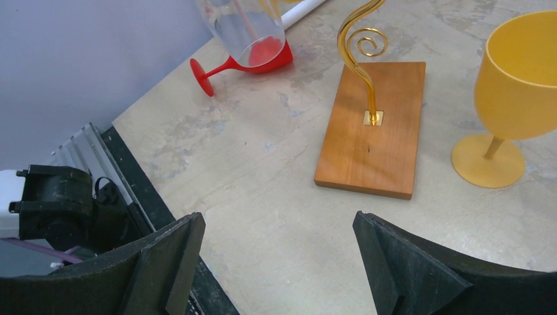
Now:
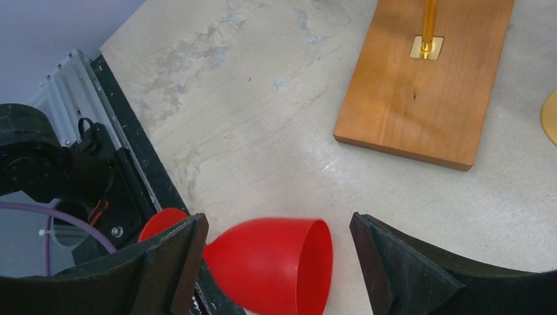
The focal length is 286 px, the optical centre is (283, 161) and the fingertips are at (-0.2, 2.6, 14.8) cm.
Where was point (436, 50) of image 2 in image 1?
[379, 119]
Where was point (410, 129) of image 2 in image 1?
[368, 172]
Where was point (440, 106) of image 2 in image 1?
[386, 156]
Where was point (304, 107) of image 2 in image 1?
[290, 162]
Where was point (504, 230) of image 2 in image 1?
[440, 238]
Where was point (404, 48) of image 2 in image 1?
[358, 119]
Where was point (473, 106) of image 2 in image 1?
[407, 155]
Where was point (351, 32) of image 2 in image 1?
[320, 108]
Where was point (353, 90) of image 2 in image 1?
[325, 148]
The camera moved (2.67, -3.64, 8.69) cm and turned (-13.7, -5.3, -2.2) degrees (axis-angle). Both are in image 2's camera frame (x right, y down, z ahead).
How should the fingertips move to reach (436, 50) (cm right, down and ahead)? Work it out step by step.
In image 1: (379, 119)
Lens distortion: small
With the camera's turn undone = (379, 119) rotated by (13.7, 5.3, 2.2) degrees = (420, 47)
Disparity in x = 420 - 436 = -16 px
Pixels from centre = 420 - 283 = 137 px
Depth = (focal length * move right - pixels from centre * move ahead) / disparity = (286 * 2.67 - 137 * 8.69) / (-16) = (763.62 - 1190.53) / (-16) = -426.91 / (-16) = 26.7 cm
Right of the camera ≈ 14.5 cm
Down from the camera ≈ -10.4 cm
From the fingertips = (right, down, depth) - fingertips = (14.5, -10.4, 26.7) - (-0.2, 2.6, 14.8) = (14.7, -13.0, 11.9) cm
Between the fingers? no
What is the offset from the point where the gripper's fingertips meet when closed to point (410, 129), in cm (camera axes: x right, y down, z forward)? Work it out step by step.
In image 1: (368, 172)
Lens distortion: small
With the camera's turn undone = (368, 172) rotated by (13.7, 5.3, 2.2) degrees = (401, 106)
Disparity in y = 106 - 129 = -23 px
Pixels from centre = 106 - 161 = -55 px
Depth = (focal length * move down - pixels from centre * move ahead) / disparity = (286 * (-3.64) - (-55) * 8.69) / (-23) = (-1041.04 - (-477.95)) / (-23) = -563.09 / (-23) = 24.5 cm
Right of the camera = (x - centre x) * depth / focal length = (410 - 283) * 24.5 / 286 = 10.9 cm
Down from the camera = (y - centre y) * depth / focal length = (129 - 161) * 24.5 / 286 = -2.7 cm
From the fingertips = (right, down, depth) - fingertips = (10.9, -2.7, 24.5) - (-0.2, 2.6, 14.8) = (11.1, -5.3, 9.7) cm
Between the fingers? no
